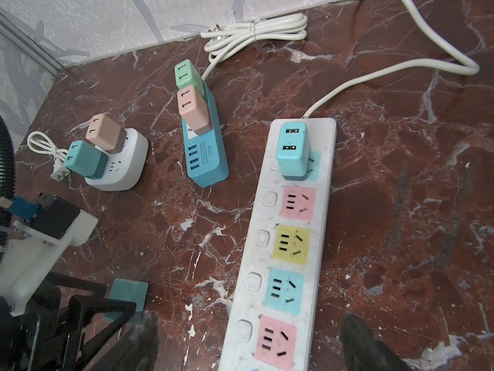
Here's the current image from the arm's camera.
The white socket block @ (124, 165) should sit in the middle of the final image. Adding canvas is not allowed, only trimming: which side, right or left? right
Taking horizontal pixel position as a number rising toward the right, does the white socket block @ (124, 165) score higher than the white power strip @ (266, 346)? no
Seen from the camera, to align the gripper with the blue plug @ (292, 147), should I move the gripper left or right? right
